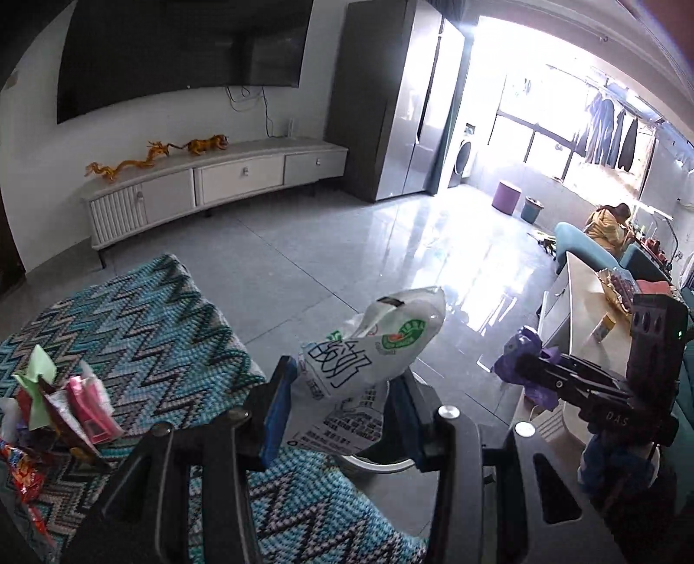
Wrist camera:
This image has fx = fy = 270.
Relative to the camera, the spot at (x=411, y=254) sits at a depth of 1.488 m.
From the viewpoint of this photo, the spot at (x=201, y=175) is 1.178 m away.
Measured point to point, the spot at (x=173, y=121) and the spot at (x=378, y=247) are 1.434 m apart.
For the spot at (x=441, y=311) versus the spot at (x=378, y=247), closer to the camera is the spot at (x=441, y=311).
